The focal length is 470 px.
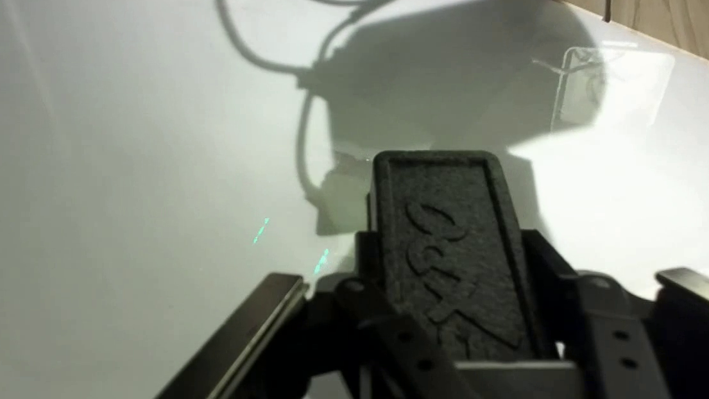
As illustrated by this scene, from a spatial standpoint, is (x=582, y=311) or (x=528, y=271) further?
(x=528, y=271)

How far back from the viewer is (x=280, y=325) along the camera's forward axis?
10.5cm

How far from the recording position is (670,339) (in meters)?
0.11

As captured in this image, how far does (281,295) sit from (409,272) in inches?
1.75

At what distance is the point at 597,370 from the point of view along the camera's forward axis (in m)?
0.08

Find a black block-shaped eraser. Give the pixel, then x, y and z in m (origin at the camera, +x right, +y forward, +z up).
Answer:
(436,186), at (0.029, 0.168, 0.005)

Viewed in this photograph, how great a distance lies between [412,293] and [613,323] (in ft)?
0.18

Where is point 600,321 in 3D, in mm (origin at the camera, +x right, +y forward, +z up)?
(53, 98, -26)

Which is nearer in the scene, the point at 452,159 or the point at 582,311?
the point at 582,311

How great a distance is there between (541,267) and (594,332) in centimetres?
4.9

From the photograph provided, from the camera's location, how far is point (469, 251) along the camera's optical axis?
0.15m

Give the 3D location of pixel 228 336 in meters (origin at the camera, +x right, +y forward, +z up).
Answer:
(-0.027, 0.100, -0.029)

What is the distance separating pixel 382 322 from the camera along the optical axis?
0.325 ft

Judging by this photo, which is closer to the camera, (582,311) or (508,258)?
(582,311)

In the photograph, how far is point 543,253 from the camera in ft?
0.47

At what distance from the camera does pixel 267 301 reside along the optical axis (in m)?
0.11

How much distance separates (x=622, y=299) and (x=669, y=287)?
14mm

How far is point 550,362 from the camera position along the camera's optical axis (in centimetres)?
9.6
